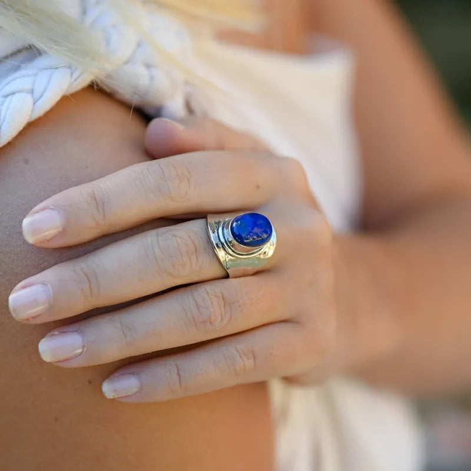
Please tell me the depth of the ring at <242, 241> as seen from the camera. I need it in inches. 9 inches
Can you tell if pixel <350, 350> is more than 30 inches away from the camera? no
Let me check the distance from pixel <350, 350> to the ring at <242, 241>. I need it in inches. 4 inches
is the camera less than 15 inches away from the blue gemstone yes
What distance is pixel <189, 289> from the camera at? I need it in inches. 9 inches
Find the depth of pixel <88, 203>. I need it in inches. 9 inches
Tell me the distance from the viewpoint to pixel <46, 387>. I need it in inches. 9 inches
